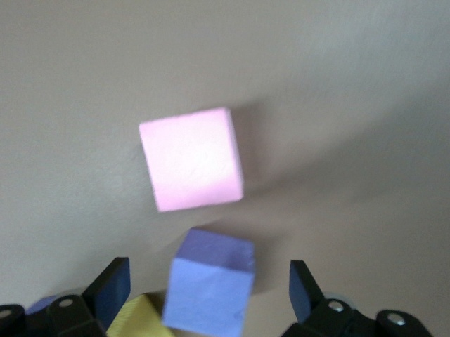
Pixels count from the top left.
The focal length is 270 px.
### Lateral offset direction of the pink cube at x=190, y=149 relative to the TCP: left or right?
Horizontally, the pink cube at x=190, y=149 is offset from the gripper to the left.

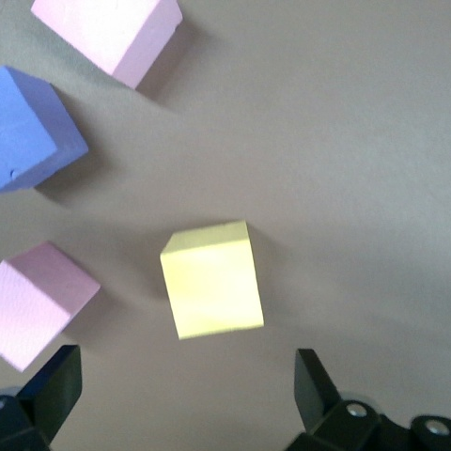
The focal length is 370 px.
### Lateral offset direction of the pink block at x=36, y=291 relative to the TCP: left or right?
Horizontally, the pink block at x=36, y=291 is offset from the gripper to the left.

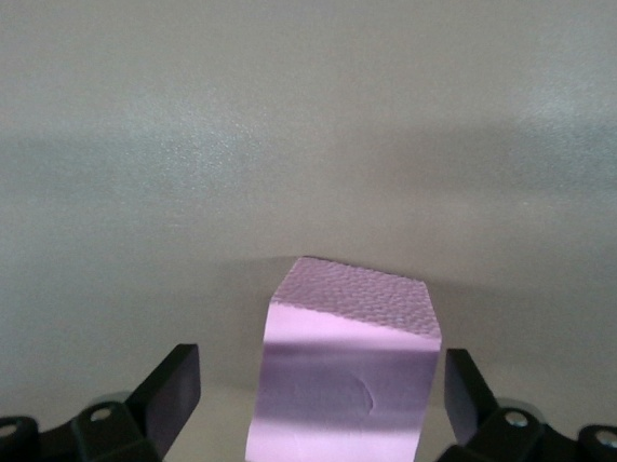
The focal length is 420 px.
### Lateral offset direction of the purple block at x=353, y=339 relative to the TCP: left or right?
Horizontally, the purple block at x=353, y=339 is offset from the gripper to the right.

